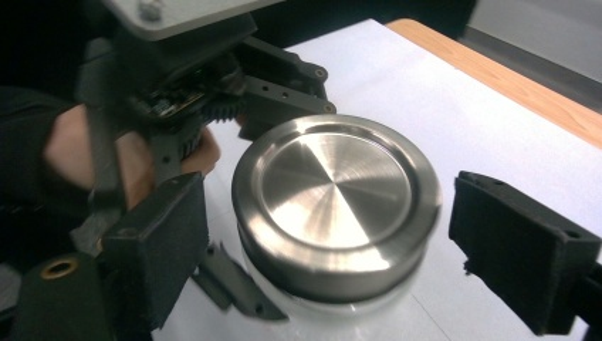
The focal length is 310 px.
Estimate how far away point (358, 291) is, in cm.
9.8
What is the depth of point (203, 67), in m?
0.13
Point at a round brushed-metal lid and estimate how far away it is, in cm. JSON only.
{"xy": [337, 199], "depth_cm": 11.0}
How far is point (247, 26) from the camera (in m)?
0.11
